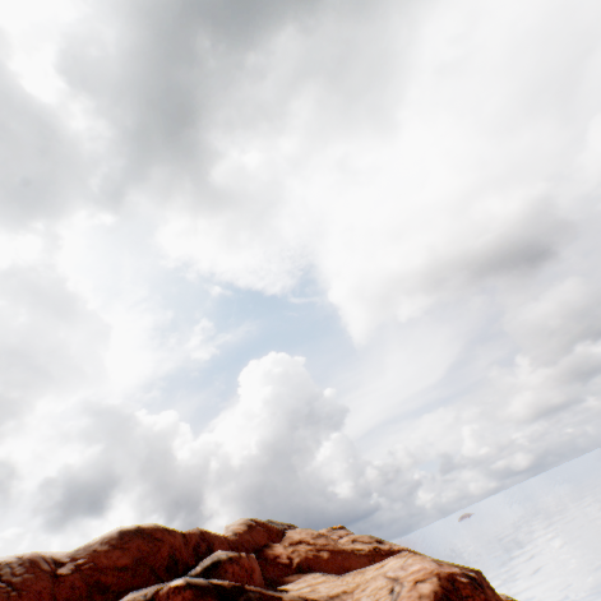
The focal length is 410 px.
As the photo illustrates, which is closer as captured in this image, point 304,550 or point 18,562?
point 18,562

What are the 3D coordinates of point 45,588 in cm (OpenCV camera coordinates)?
(-1296, 1505, 1868)

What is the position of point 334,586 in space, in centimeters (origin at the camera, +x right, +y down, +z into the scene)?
(188, 1753, 2323)

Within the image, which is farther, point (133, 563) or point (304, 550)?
point (304, 550)

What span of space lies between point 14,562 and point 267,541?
18.6 meters

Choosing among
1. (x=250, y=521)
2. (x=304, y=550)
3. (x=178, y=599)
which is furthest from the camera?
(x=250, y=521)

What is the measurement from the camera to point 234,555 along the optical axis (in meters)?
23.2

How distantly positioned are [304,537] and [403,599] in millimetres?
16309

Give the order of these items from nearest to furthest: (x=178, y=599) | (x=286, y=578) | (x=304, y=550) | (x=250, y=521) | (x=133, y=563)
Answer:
(x=178, y=599) → (x=133, y=563) → (x=286, y=578) → (x=304, y=550) → (x=250, y=521)

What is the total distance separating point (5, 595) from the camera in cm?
1748

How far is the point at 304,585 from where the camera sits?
2429 cm

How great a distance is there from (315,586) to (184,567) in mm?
8103

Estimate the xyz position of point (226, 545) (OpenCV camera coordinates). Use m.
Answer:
(-5.49, 18.39, 27.87)

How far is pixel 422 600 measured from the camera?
18934 millimetres

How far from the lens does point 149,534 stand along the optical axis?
23751 millimetres

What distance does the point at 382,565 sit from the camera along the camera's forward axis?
24.9 m

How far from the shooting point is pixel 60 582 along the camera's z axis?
758 inches

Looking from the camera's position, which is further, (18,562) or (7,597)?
(18,562)

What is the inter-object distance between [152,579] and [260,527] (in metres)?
13.0

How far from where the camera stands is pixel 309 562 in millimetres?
29847

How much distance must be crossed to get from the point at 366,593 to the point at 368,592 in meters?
0.12

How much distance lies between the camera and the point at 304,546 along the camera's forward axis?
1255 inches

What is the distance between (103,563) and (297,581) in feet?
42.4
